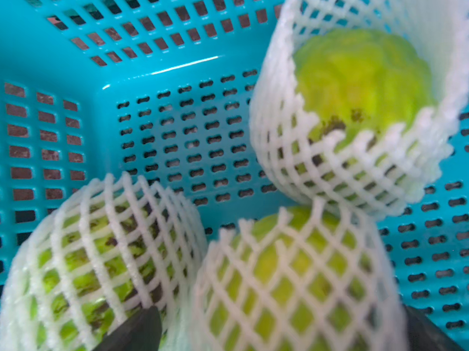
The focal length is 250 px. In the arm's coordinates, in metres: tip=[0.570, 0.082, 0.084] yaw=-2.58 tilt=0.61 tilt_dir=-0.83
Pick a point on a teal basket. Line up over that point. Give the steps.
Teal basket: at (168, 66)
Going straight down, the gripper lands at: (273, 323)
Offset right in the image ≈ -0.080 m
Offset up in the image ≈ 0.133 m
Image right, in the arm's axes = (cos(yaw), sin(yaw)) = (cos(-2.58), sin(-2.58)) = (-0.846, -0.533)
Image up, in the arm's axes = (-sin(yaw), cos(yaw)) = (0.533, -0.846)
Move = offset right × image right + offset up × image up = -0.080 × (-0.846, -0.533) + 0.133 × (0.533, -0.846) = (0.139, -0.070) m
New position = tip + move = (0.570, 0.082) + (0.139, -0.070) = (0.709, 0.012) m
Distance to move = √(0.139² + (-0.070)²) = 0.156 m
Lined up already (within 0.02 m)? 0.156 ≥ 0.02, so no
